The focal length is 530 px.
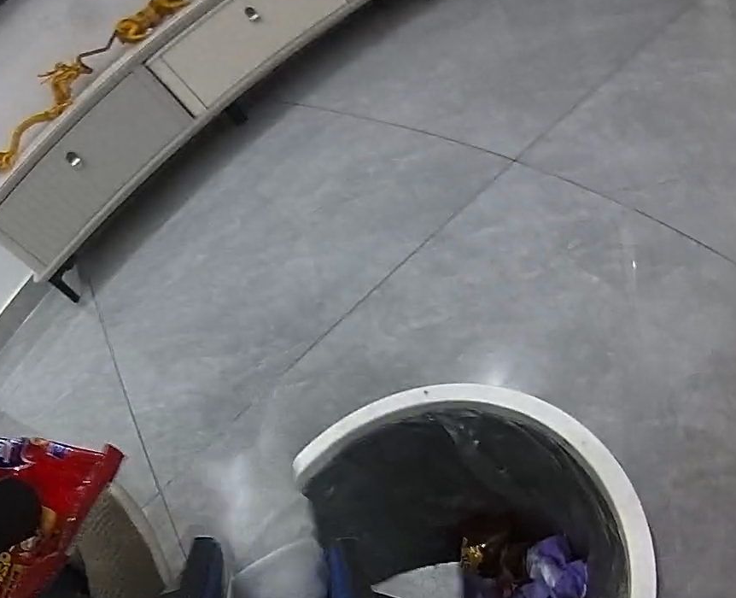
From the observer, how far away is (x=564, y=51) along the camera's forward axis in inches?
40.57

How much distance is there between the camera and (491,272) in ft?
2.348

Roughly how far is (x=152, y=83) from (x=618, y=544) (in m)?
1.427

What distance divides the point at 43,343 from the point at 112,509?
1.029 m

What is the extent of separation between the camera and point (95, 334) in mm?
1173

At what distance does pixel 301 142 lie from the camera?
124.8 cm

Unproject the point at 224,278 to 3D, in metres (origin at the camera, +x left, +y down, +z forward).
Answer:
(0.281, -0.046, 1.022)

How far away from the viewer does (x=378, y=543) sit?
0.358 meters

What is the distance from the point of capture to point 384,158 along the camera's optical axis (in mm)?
1030

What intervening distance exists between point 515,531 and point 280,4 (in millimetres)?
1465

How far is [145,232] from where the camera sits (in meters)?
1.374

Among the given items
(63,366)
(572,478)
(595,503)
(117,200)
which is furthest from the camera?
(117,200)

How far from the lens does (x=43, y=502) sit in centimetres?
10.7

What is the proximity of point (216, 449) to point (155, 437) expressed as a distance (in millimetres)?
159

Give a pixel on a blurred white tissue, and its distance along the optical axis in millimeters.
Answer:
[280,589], 97 millimeters

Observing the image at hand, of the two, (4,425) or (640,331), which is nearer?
(640,331)

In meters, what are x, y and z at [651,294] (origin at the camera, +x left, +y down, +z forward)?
(-0.348, -0.024, 0.582)

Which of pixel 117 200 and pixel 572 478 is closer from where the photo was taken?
pixel 572 478
